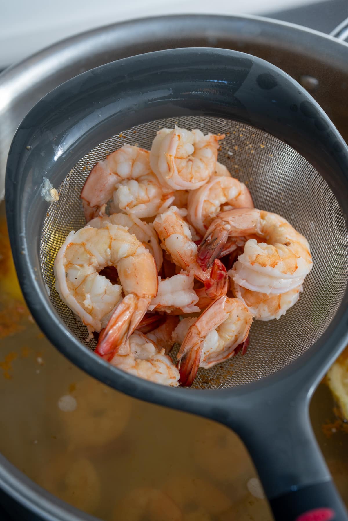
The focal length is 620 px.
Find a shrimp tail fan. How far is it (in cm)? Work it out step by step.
Position in the image: (212, 245)
Edges: (202, 269), (220, 221)
Size in the image = √((220 - 202)² + (269 - 221)²) = 51 px
Actual size ≈ 2.4 cm
Distance from the camera = focal length · actual size / size in the image = 620 · 2.4 / 51 = 29.2 cm
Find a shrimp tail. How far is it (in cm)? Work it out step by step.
Position in the image: (122, 323)
Edges: (98, 354), (142, 297)
Size in the image = √((142 - 98)² + (354 - 297)²) = 72 px
Actual size ≈ 3.1 cm
Distance from the camera = focal length · actual size / size in the image = 620 · 3.1 / 72 = 26.7 cm
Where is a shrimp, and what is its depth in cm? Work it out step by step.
Position in the image: (98, 287)
Edges: (88, 225), (125, 337)
Size in the image = √((125 - 88)² + (337 - 225)²) = 118 px
Actual size ≈ 5.4 cm
Distance from the camera = focal length · actual size / size in the image = 620 · 5.4 / 118 = 28.4 cm
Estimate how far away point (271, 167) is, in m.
0.351
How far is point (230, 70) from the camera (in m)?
0.291
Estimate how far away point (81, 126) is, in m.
0.292
